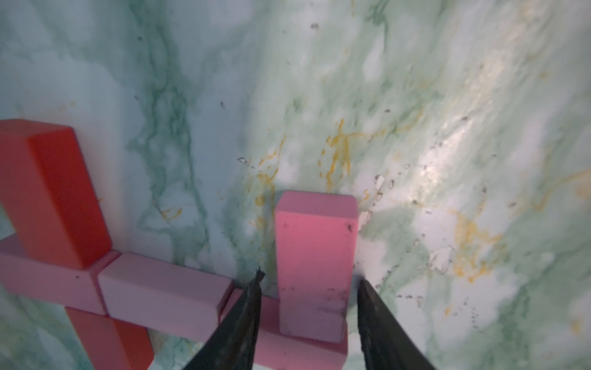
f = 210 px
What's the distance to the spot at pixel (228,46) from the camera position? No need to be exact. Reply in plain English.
Along the camera's viewing axis, the spot at pixel (228,46) is 3 inches out.
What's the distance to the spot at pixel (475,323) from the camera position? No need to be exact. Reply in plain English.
Along the camera's viewing axis, the spot at pixel (475,323) is 4 inches out.
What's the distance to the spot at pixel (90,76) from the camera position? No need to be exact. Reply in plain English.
Along the camera's viewing axis, the spot at pixel (90,76) is 3 inches out.
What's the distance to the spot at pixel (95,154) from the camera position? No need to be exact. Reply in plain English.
Along the camera's viewing axis, the spot at pixel (95,154) is 4 inches out.
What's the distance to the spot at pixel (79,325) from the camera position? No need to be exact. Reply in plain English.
Along the camera's viewing axis, the spot at pixel (79,325) is 4 inches out.
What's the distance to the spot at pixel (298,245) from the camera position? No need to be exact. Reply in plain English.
Along the camera's viewing axis, the spot at pixel (298,245) is 3 inches out.
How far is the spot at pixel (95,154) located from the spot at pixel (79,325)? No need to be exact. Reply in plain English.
The vector from the spot at pixel (95,154) to the spot at pixel (79,325) has a length of 4 inches.
